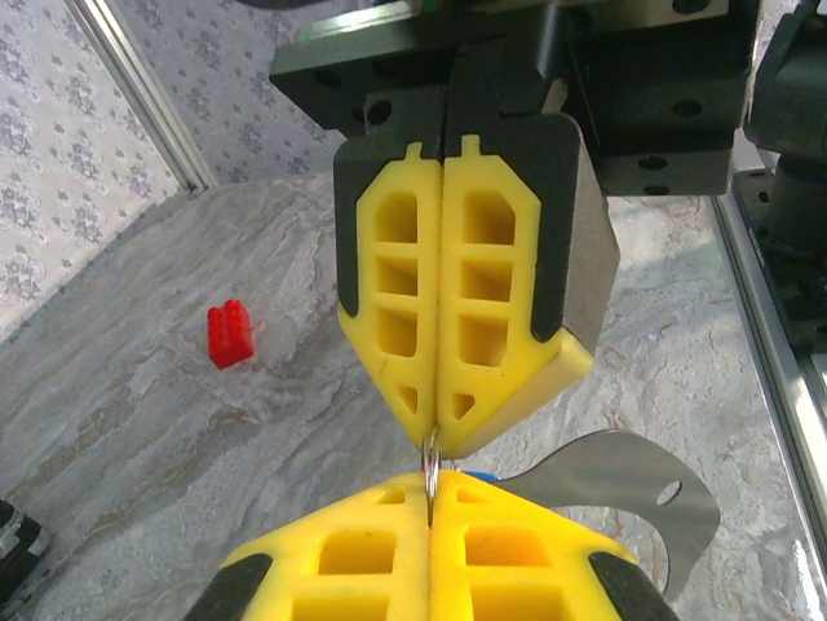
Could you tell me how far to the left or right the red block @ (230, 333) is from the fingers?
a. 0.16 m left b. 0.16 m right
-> a
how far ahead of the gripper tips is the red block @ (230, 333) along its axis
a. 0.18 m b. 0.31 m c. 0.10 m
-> b
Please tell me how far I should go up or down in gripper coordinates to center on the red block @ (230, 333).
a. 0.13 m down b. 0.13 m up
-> a
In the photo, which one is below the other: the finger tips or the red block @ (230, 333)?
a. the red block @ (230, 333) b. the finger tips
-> b
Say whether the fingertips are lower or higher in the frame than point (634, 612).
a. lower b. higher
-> b
